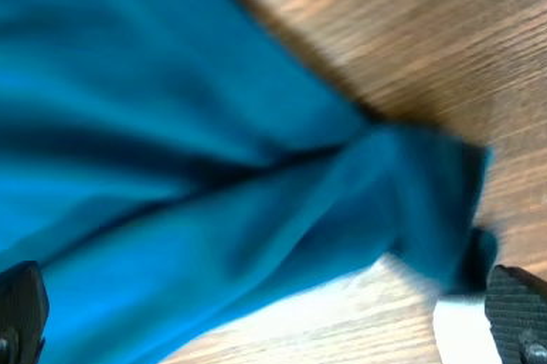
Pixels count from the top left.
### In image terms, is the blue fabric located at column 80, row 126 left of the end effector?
Yes

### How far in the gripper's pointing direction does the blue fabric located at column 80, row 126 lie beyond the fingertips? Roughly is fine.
Around 3 inches

